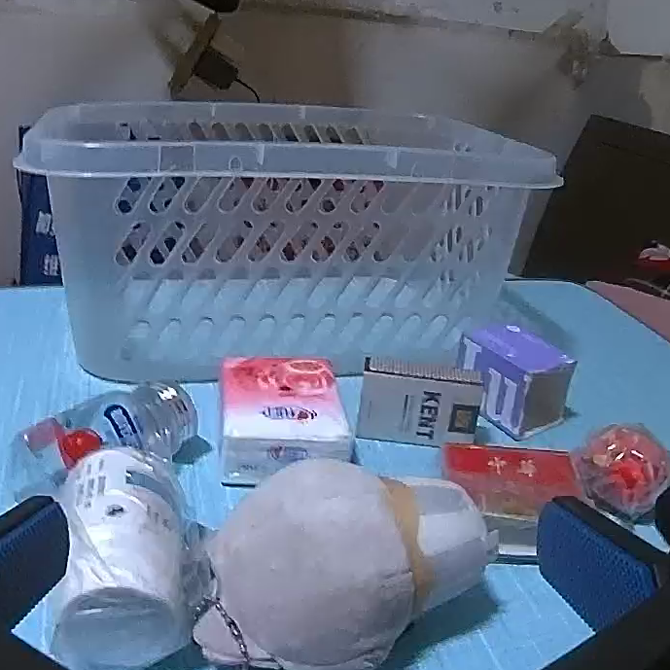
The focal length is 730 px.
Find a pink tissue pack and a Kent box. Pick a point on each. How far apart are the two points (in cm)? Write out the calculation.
Pink tissue pack: pixel (283, 415), depth ≈ 30.7 cm
Kent box: pixel (414, 412), depth ≈ 33.7 cm
Offset in the image plane ≈ 6.1 cm
Depth offset = 33.7 - 30.7 = 3.0 cm
Total distance = √(offset in the image plane² + depth offset²) = √(6.1² + 3.0²) = 6.8 cm
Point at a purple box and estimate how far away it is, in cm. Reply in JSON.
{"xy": [514, 378], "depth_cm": 34.9}
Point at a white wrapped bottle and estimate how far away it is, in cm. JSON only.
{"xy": [117, 552], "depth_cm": 20.2}
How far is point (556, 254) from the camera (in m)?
1.439
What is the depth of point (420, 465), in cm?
32.7
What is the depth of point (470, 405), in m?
0.333
